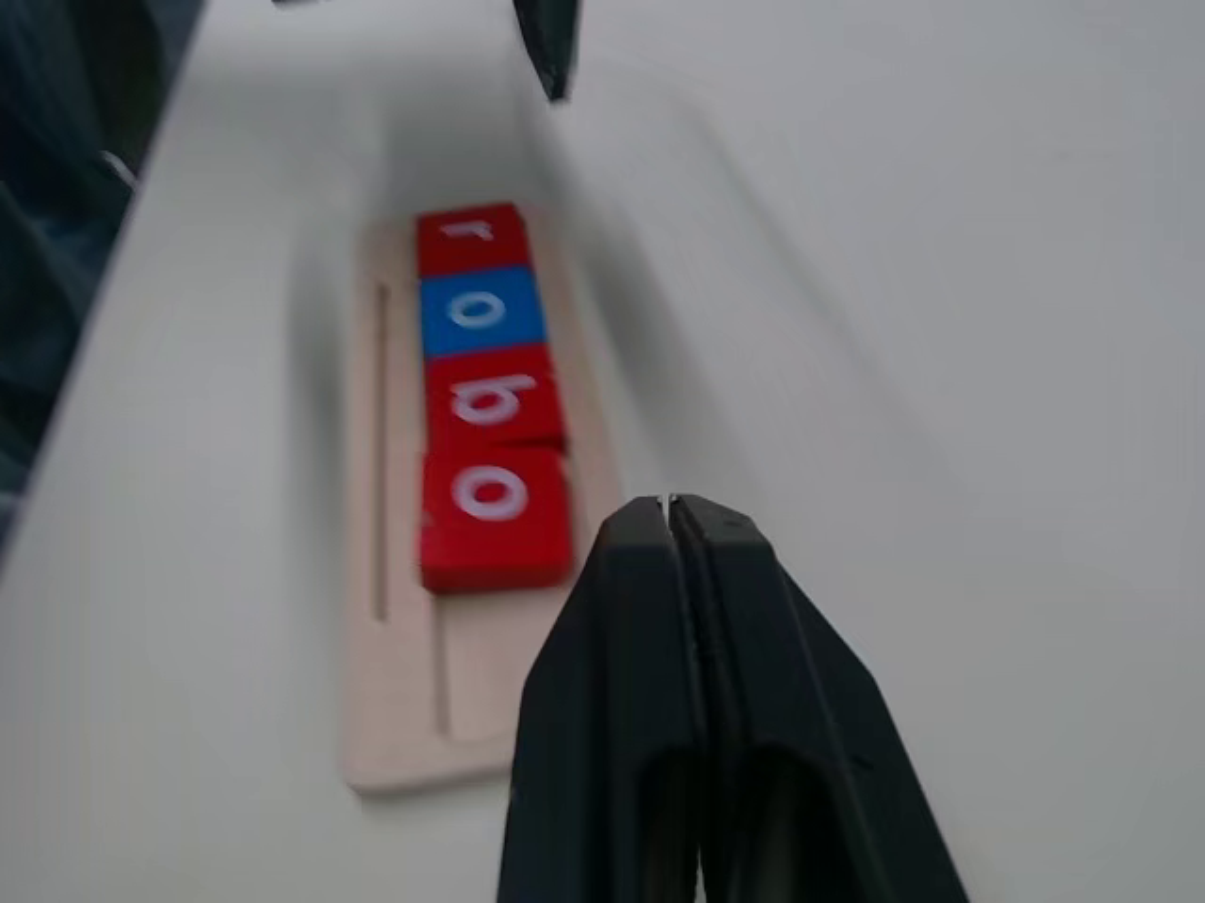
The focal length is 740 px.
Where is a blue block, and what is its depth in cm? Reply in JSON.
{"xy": [475, 311], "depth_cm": 19.4}
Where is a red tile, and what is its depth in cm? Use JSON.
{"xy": [496, 503], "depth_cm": 15.9}
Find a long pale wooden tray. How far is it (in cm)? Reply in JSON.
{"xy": [437, 666], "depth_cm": 15.2}
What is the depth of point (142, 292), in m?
0.225
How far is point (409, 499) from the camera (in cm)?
17.6
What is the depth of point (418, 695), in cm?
14.9
